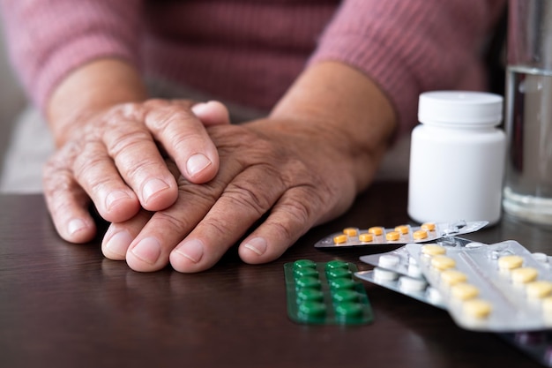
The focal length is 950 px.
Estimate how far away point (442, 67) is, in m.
0.639
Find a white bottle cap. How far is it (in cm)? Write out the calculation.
Position in the image: (460, 108)
Edges: (418, 107), (502, 109)
Size in pixels = sqrt((502 - 418)^2 + (109 - 107)^2) = 84 px
True size ≈ 4.3 cm
Depth = focal length * true size / size in pixels = 950 * 4.3 / 84 = 48.6 cm
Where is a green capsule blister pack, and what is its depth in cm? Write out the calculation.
Position in the image: (325, 294)
Edges: (286, 280), (371, 310)
Size in pixels = sqrt((371 - 286)^2 + (310 - 280)^2) = 90 px
True size ≈ 3.8 cm
Depth = focal length * true size / size in pixels = 950 * 3.8 / 90 = 40.1 cm
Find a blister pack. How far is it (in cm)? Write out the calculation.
Position in the image: (398, 235)
Edges: (315, 244), (488, 222)
Size in pixels = sqrt((488 - 315)^2 + (244 - 222)^2) = 174 px
True size ≈ 8.4 cm
Depth = focal length * true size / size in pixels = 950 * 8.4 / 174 = 45.9 cm
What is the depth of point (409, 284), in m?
0.393
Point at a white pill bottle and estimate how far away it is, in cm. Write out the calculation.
Position in the image: (458, 158)
Edges: (451, 220), (465, 91)
Size in pixels = sqrt((465 - 451)^2 + (220 - 91)^2) = 130 px
True size ≈ 6.6 cm
Depth = focal length * true size / size in pixels = 950 * 6.6 / 130 = 48.2 cm
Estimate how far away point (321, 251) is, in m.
0.467
